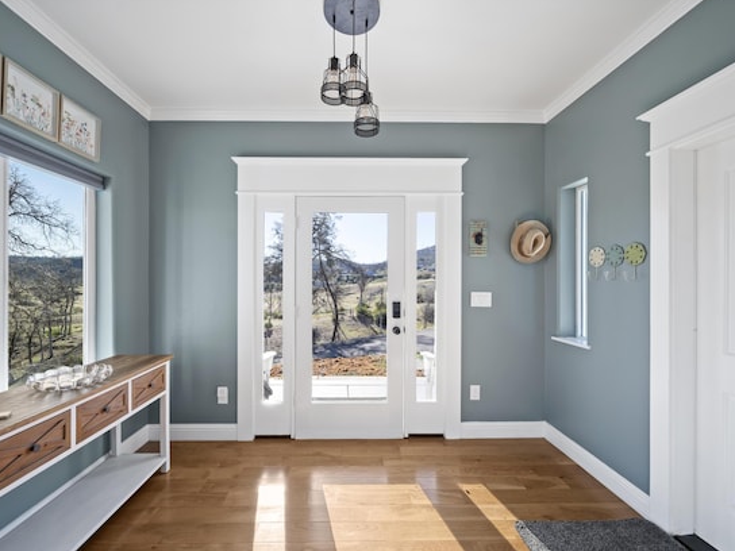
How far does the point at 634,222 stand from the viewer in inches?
93.8

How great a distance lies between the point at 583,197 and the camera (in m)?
3.13

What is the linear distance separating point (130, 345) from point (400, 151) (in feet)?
8.29

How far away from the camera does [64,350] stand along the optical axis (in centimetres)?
235

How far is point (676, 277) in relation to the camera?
2.09m

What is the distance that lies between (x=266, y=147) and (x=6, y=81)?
5.49ft

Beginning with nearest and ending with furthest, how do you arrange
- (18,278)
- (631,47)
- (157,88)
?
(18,278), (631,47), (157,88)

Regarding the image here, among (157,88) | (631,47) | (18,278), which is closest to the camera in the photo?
(18,278)

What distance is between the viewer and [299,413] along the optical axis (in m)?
3.23

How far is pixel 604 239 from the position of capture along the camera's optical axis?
8.70 feet

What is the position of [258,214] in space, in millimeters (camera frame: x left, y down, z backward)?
(871, -489, -3199)

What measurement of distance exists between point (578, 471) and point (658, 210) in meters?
1.77

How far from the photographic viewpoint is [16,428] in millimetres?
1398

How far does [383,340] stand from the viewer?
130 inches

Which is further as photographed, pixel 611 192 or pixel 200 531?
pixel 611 192

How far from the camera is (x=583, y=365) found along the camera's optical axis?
288 cm

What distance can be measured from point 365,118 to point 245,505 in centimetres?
220

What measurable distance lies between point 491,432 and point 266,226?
96.9 inches

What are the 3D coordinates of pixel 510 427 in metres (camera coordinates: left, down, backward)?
(-1.15, 1.23, -3.35)

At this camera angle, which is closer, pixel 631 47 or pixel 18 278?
pixel 18 278

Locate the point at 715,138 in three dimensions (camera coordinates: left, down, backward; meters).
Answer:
(-1.57, -0.62, -1.94)

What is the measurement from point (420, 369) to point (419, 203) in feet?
4.40

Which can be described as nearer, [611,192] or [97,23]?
[97,23]
